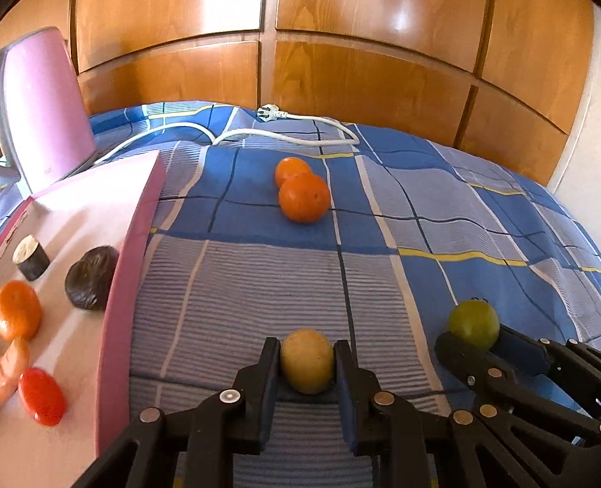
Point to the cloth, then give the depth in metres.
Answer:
(435,218), 0.230 metres

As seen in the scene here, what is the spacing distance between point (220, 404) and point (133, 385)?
2.47 inches

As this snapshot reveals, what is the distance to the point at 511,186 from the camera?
349mm

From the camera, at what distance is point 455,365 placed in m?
0.103

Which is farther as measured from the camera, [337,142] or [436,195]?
[337,142]

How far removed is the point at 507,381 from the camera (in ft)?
0.228

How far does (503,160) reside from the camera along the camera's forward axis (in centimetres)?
46.2

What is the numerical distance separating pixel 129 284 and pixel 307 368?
103mm

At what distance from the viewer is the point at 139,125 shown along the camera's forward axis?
1.229ft

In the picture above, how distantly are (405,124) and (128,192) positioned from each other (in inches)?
18.01

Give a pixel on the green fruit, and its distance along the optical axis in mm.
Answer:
[474, 323], 113 mm

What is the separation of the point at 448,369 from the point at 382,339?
41 millimetres

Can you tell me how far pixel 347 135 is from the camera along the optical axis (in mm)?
364

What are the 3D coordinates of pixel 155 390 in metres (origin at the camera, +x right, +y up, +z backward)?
(-0.068, -0.065, -0.095)

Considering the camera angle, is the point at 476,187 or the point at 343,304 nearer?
the point at 343,304

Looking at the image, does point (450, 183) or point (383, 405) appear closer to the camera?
point (383, 405)

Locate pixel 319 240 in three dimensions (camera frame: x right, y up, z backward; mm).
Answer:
(13, 2, -189)

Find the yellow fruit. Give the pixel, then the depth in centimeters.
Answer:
[307,359], 10.0 centimeters

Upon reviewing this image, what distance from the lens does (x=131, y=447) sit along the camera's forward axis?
4.5 centimetres

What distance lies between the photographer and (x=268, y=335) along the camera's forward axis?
0.127 meters

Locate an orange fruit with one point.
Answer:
(16, 308)
